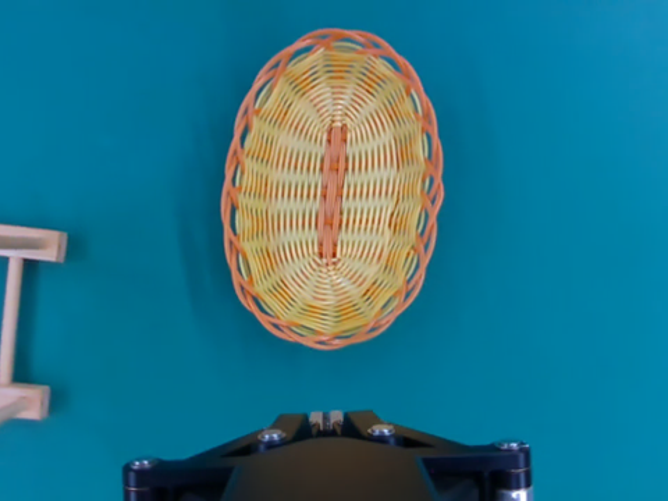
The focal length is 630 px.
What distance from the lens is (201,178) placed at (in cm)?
46.7

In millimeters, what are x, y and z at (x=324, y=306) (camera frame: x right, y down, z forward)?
(-7, 41, 452)

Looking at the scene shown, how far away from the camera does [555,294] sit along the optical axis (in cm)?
47.4

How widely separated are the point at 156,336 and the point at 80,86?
0.191 metres

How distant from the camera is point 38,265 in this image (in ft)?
1.509

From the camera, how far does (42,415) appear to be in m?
0.446

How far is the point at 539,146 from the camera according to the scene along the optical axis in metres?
0.478

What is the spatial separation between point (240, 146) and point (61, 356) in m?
0.202

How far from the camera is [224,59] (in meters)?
0.471

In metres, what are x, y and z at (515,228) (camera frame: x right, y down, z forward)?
(0.137, -0.016, 0.475)

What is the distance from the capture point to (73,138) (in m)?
0.464

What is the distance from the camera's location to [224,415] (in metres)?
0.462

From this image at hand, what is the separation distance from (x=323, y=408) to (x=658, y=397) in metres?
0.253

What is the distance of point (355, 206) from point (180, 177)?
0.132 m

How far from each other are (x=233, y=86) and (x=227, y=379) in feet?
0.712

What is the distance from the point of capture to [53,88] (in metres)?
0.465

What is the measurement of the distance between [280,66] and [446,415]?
0.916 ft

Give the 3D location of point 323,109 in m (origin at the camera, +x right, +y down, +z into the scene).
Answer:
(-0.008, -0.103, 0.460)
